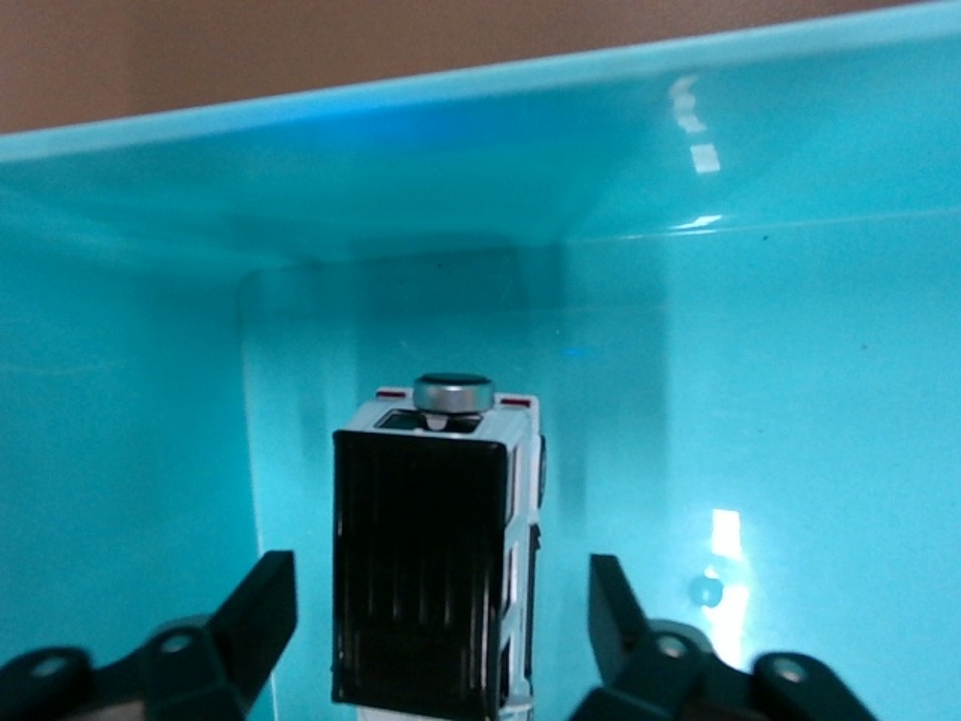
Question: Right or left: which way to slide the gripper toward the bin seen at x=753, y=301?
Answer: right

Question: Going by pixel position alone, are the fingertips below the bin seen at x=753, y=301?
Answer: yes

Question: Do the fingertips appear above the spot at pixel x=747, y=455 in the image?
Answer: no

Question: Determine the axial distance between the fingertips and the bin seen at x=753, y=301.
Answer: 13mm

